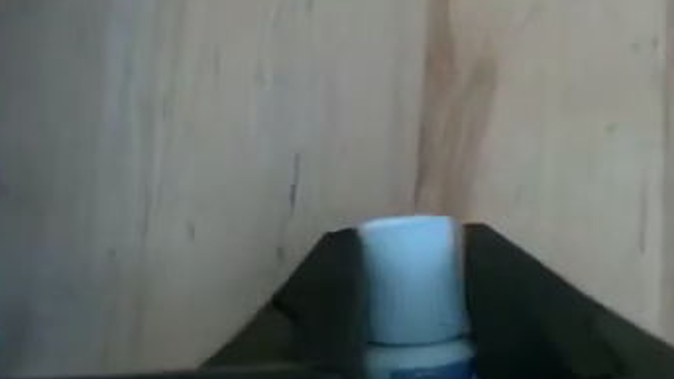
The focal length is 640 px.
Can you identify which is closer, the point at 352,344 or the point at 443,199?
the point at 352,344

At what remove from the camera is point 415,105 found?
0.389 feet

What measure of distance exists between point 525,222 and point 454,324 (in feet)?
0.110

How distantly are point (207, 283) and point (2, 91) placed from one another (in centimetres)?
5.2

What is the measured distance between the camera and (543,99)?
4.69 inches

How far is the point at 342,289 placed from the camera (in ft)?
0.265

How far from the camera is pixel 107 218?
0.116m

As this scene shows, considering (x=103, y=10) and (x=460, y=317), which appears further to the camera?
(x=103, y=10)

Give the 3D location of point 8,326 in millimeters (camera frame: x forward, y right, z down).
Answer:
(115, -57, 24)

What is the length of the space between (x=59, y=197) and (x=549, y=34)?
96 mm

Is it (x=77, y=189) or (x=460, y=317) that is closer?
(x=460, y=317)

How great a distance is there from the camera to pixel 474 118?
0.119 m

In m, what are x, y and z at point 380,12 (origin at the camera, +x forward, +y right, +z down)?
(0.119, 0.008, -0.034)

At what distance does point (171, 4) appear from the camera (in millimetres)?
119

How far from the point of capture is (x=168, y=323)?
0.116 metres

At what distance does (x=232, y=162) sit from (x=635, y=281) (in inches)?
3.05

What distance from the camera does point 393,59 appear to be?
119mm

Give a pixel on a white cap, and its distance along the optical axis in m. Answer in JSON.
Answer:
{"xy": [407, 273], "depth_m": 0.093}
